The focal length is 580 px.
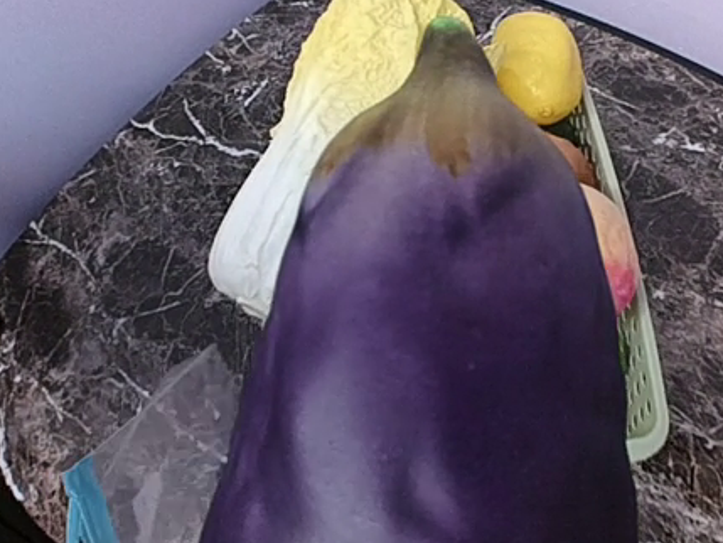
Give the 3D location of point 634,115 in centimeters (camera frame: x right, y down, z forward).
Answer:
(22.3, -13.4, 43.1)

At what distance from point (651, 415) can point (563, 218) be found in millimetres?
225

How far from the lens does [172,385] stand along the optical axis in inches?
16.63

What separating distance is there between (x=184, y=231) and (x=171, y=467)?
0.683 feet

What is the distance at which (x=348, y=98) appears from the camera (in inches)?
11.06

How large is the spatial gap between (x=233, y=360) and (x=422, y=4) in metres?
0.28

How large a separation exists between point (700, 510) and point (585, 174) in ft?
0.69

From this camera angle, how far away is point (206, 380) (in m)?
0.42

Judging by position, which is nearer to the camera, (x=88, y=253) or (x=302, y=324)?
(x=302, y=324)

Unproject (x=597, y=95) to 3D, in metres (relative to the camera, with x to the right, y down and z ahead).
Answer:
(0.198, -0.155, 0.452)

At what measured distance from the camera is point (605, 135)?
42.8 centimetres

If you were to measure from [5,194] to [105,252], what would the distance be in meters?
0.19

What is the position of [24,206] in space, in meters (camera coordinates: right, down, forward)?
(-0.402, -0.084, 0.610)

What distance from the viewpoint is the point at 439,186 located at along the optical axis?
0.06m

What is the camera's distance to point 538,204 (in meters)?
0.07

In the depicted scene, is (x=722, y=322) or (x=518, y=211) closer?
(x=518, y=211)

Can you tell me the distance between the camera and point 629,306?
0.898 feet

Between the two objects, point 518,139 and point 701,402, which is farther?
point 701,402

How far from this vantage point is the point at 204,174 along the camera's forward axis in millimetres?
528

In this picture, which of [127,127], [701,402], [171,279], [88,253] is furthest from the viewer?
[127,127]

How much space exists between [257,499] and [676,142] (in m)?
0.45

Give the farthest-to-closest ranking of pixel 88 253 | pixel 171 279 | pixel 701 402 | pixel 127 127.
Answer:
pixel 127 127 > pixel 88 253 > pixel 171 279 > pixel 701 402

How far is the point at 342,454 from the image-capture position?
59mm
